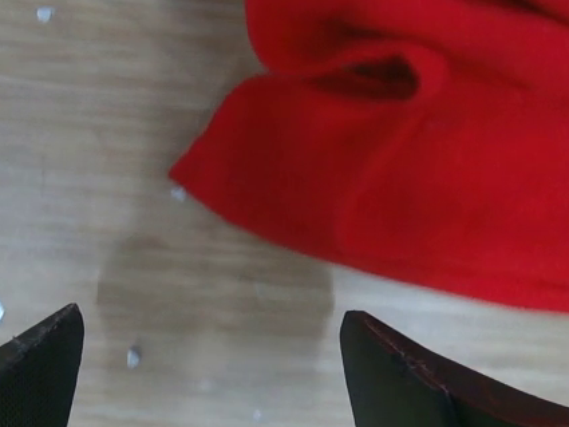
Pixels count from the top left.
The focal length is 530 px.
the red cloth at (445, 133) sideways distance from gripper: 2.5 inches to the right
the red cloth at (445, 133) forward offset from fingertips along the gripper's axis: 1.5 inches
